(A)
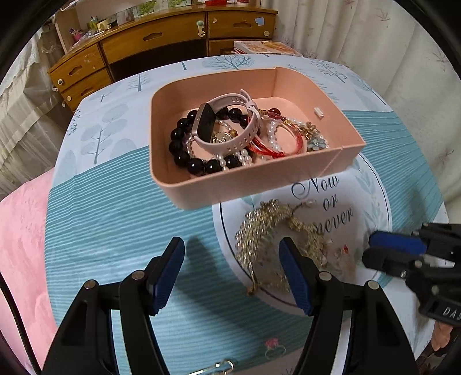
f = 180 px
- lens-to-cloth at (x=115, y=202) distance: 146 mm
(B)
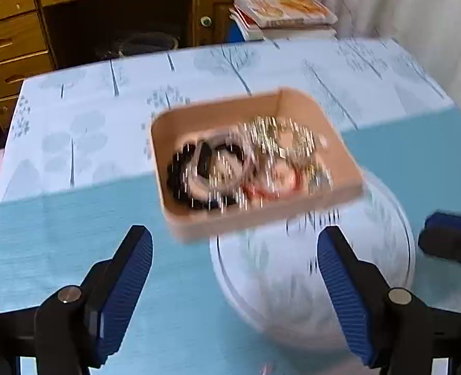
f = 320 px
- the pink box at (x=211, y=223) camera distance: 256 mm
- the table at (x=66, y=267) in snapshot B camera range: 256 mm
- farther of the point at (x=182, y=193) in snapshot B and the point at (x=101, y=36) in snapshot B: The point at (x=101, y=36) in snapshot B
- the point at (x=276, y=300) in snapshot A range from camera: 117 mm
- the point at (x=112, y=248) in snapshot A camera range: 129 mm
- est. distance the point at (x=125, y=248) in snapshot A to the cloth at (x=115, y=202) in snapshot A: 47 mm
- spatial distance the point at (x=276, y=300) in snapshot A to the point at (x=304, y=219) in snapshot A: 71 mm
